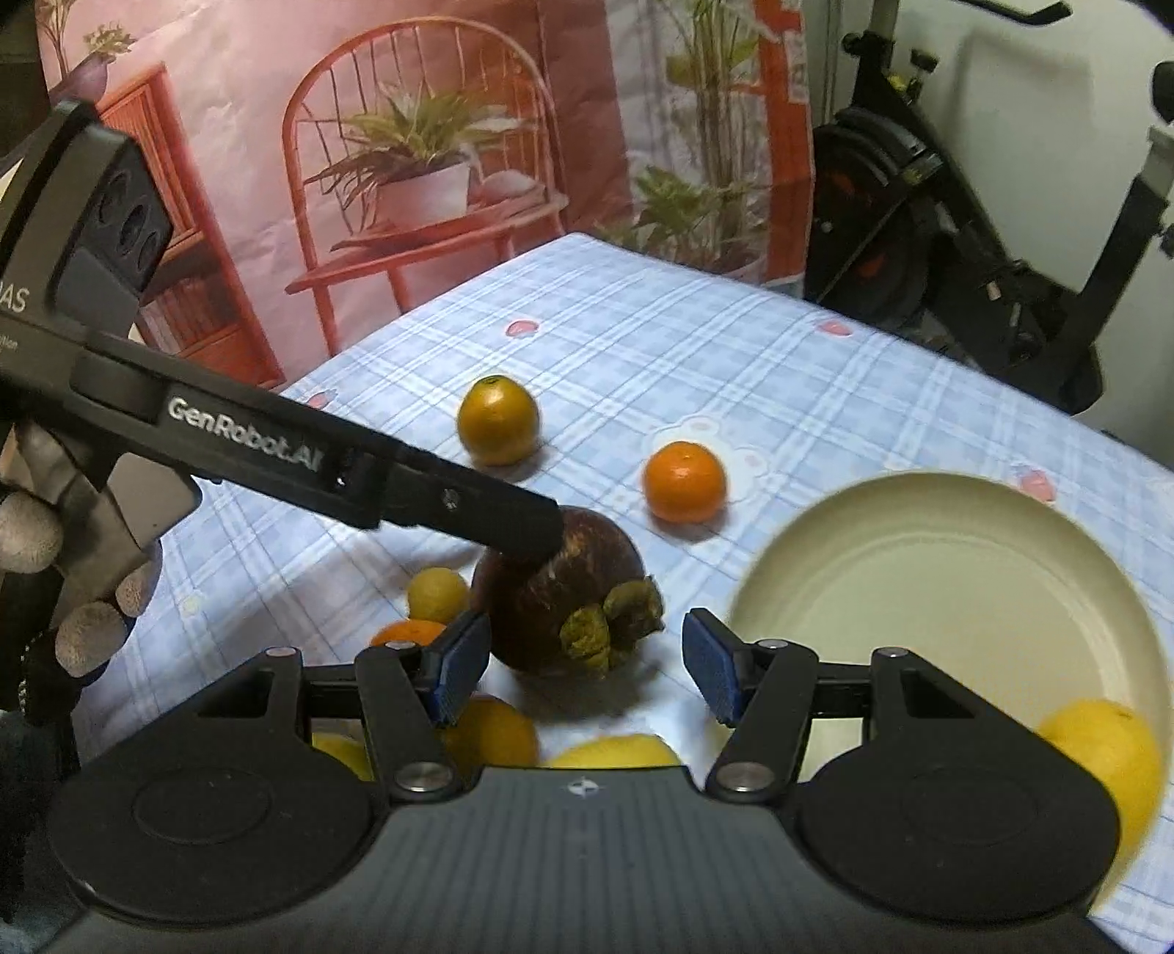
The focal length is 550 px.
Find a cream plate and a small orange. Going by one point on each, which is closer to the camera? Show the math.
Cream plate: at (947, 595), depth ≈ 17.9 cm
Small orange: at (684, 481), depth ≈ 22.0 cm
Comparison: 17.9 < 22.0
Closer: cream plate
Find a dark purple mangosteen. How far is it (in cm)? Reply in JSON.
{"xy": [562, 595], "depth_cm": 14.6}
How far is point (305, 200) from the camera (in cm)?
63.8
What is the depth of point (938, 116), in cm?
80.5
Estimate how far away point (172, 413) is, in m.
0.09
